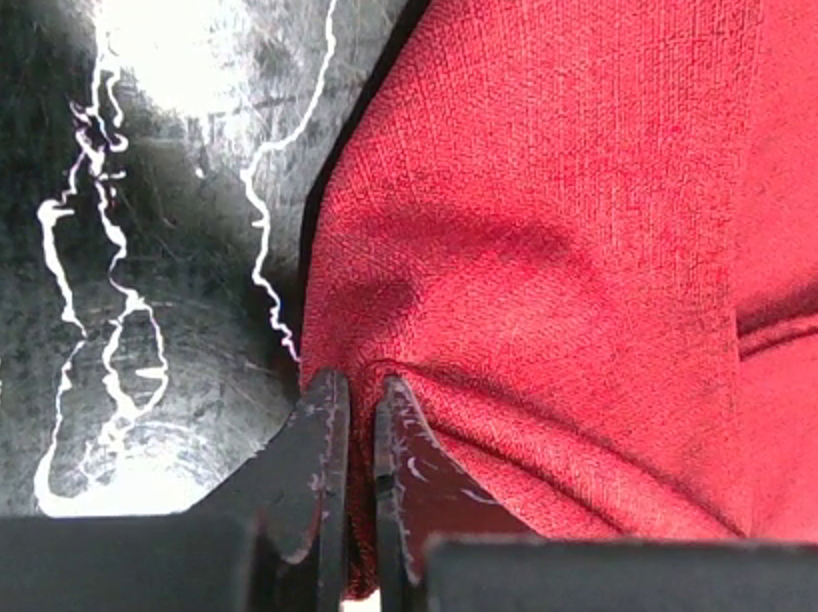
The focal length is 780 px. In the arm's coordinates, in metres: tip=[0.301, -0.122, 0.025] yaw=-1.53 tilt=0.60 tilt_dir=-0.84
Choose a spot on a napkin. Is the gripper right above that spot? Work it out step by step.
Napkin: pixel (577, 203)
Spot straight below the gripper: (368, 390)
Error right in the image ≈ 0.053 m
Error up in the image ≈ 0.026 m
Image right, in the arm's axes = (cos(yaw), sin(yaw)) = (cos(-1.53), sin(-1.53)) = (0.041, -0.999)
Image up, in the arm's axes = (-sin(yaw), cos(yaw)) = (0.999, 0.041)
Move = error right * image right + error up * image up = 0.053 * (0.041, -0.999) + 0.026 * (0.999, 0.041) = (0.028, -0.052) m
Target = tip + move = (0.301, -0.122) + (0.028, -0.052) = (0.329, -0.174) m
Distance to move = sqrt(0.028^2 + (-0.052)^2) = 0.059 m
Lined up (within 0.02 m)? 0.059 >= 0.02, so no
